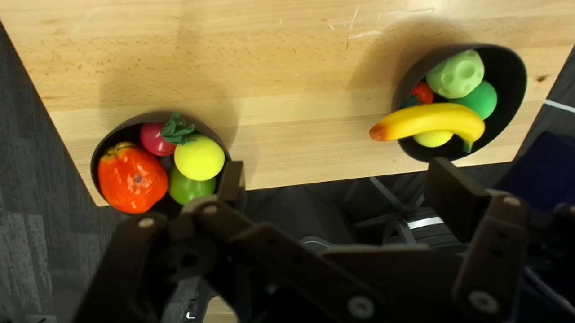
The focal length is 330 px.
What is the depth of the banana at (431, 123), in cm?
43.7
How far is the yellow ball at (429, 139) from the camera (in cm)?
44.9
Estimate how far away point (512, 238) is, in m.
0.087
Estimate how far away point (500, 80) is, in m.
0.435
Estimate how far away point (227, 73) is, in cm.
40.7
